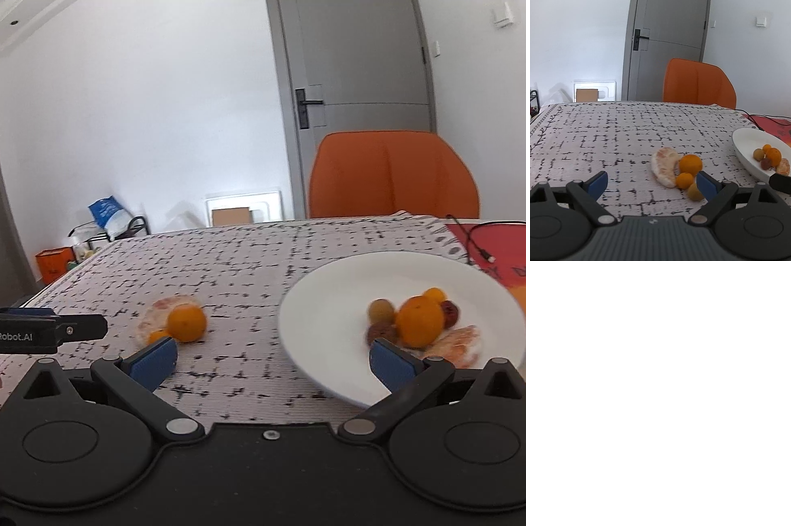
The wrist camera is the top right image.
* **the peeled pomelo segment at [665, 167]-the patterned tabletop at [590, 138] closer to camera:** The peeled pomelo segment.
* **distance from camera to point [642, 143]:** 304mm.
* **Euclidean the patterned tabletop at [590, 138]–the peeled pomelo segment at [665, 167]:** 162mm.
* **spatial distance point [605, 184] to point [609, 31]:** 1659mm.
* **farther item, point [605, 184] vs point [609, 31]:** Point [609, 31].
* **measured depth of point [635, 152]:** 277mm.
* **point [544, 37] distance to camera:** 1117mm.
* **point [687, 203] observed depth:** 198mm.
